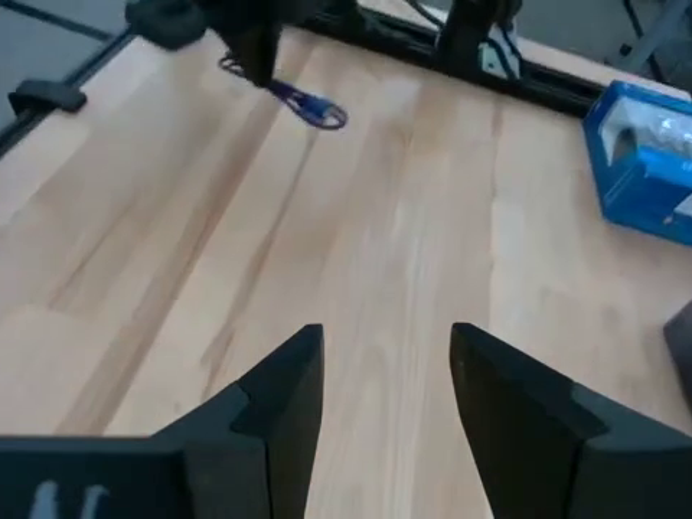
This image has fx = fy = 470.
Which is more close to camera, the point at (581, 121) or the point at (662, 274)?
A. the point at (581, 121)
B. the point at (662, 274)
B.

does the point at (483, 413) exceed 18 centimeters in distance from the camera
A. Yes
B. No
B.

How far is the point at (56, 222) from me, looking through this camera?
A. 5 centimeters
B. 34 centimeters
C. 18 centimeters
D. 10 centimeters
B.

How much more distant than the point at (257, 284) is the point at (417, 214)?
A. 5 centimeters
B. 9 centimeters
B.

Guess how far the point at (492, 467) is from the lens.
A. 8 centimeters
B. 76 centimeters
C. 36 centimeters
D. 17 centimeters
A.

How distant is the point at (56, 222) from the point at (581, 121)?
A. 111 centimeters
B. 60 centimeters
C. 33 centimeters
B.

